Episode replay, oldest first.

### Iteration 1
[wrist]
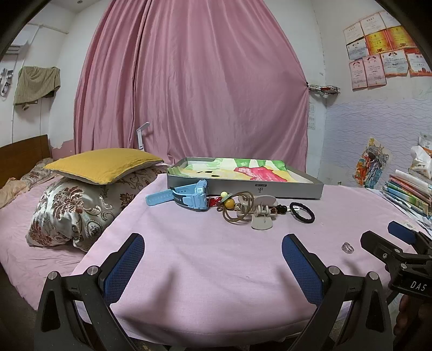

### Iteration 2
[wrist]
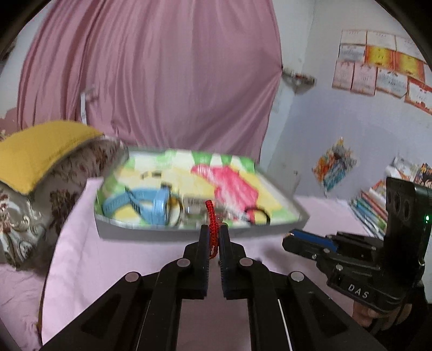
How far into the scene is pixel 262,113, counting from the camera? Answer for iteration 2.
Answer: 51.0 inches
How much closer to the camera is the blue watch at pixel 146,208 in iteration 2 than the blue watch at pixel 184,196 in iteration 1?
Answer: 2.6 inches
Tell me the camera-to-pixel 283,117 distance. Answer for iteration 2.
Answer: 54.8 inches
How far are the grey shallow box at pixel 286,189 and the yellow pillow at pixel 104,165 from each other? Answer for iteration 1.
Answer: 22.8 inches
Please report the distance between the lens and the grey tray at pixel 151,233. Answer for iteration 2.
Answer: 6.9 inches
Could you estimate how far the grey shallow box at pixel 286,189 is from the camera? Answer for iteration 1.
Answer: 12.4 inches
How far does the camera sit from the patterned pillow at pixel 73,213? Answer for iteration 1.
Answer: 14.4 inches
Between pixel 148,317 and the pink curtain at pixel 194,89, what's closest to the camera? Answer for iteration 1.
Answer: pixel 148,317
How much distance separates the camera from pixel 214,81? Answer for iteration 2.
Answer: 41.0 inches
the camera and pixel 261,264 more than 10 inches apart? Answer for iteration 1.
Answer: no
